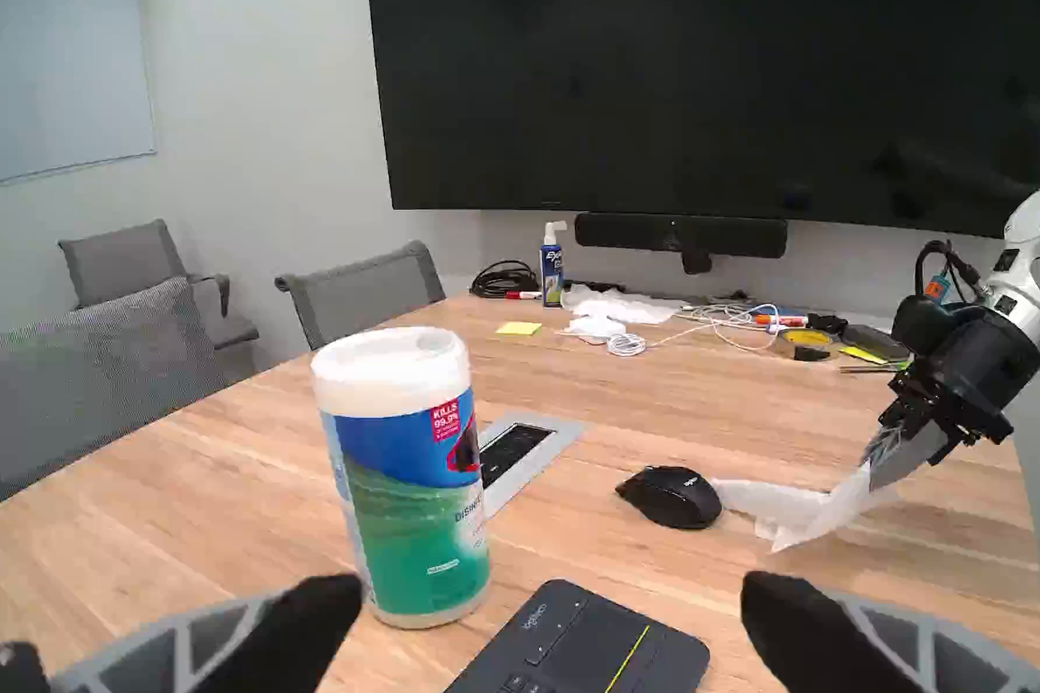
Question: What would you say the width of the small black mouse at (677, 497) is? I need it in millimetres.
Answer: 82 mm.

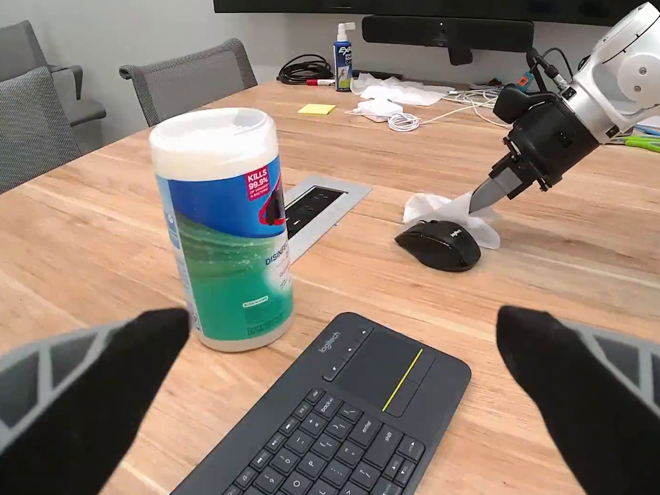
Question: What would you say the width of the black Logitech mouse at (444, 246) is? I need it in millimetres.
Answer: 82 mm.

